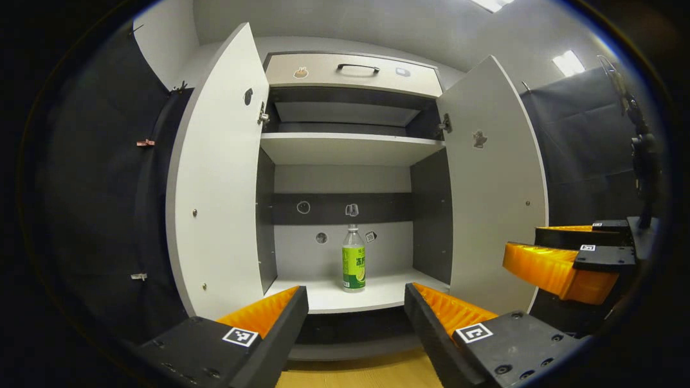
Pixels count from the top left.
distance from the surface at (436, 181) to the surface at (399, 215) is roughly 8.5 inches
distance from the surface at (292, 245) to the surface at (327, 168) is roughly 12.8 inches
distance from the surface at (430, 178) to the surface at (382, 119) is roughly 11.9 inches
